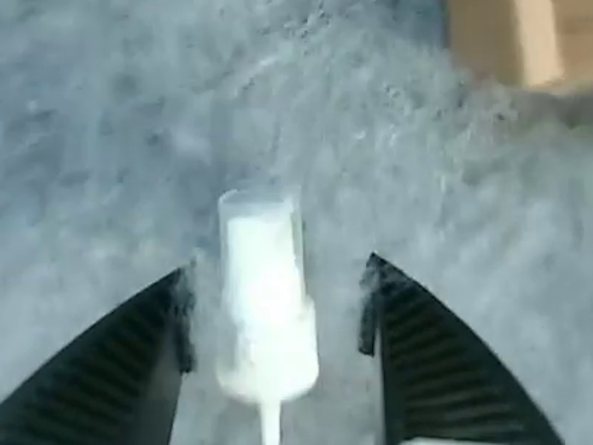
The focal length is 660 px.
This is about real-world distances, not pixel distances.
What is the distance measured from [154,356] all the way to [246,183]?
51 mm

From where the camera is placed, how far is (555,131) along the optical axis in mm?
146

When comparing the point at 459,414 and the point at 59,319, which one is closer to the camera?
the point at 459,414

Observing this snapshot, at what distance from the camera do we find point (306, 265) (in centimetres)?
15.6

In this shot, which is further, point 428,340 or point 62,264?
point 62,264

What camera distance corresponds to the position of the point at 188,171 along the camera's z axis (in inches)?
5.74

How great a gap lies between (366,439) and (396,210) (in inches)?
2.45

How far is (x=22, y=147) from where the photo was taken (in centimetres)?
14.2

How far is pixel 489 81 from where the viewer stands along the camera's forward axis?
0.465ft

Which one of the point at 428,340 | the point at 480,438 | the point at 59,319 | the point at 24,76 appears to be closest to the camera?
the point at 480,438

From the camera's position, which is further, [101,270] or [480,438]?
[101,270]

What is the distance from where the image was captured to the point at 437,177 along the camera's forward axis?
0.149 m

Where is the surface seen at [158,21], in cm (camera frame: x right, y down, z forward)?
(-2.9, -4.2, 13.4)

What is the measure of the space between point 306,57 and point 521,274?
0.231ft

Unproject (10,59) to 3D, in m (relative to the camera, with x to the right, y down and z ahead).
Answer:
(-0.061, -0.035, 0.135)

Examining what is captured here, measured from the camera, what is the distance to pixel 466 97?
143 mm

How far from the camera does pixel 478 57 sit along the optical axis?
0.120 meters

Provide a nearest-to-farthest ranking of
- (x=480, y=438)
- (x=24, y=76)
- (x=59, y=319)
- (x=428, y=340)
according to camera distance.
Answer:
(x=480, y=438)
(x=428, y=340)
(x=24, y=76)
(x=59, y=319)

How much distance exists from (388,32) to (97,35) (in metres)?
0.061

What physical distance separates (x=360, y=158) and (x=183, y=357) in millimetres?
58

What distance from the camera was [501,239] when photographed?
0.508 ft

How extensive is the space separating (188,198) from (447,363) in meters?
0.070

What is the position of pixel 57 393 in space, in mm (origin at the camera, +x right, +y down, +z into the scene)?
(-35, 25, 95)
